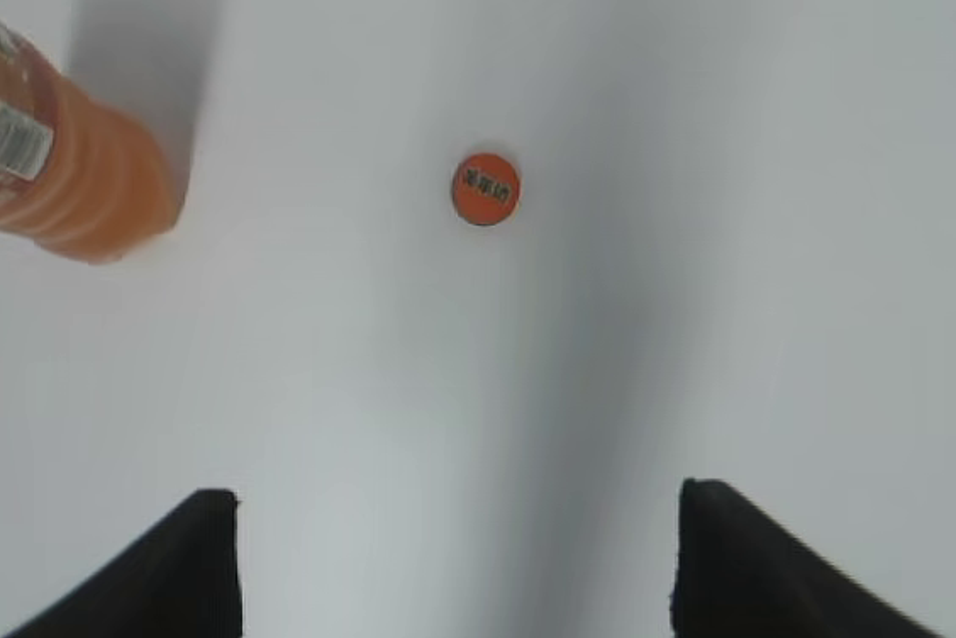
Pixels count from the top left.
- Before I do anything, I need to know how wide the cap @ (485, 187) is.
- 1.2 inches
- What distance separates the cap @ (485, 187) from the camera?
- 13.8 inches or so.
